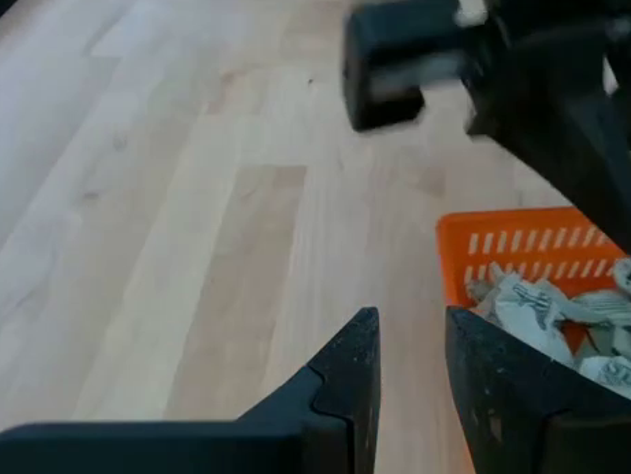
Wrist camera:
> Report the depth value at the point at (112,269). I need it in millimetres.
286 millimetres
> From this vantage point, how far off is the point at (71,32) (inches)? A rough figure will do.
18 inches
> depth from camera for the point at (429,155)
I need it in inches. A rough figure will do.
12 inches
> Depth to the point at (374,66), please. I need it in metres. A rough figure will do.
0.13 metres
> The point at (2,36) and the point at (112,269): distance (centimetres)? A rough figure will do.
33 centimetres
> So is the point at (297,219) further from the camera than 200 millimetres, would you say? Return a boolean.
True
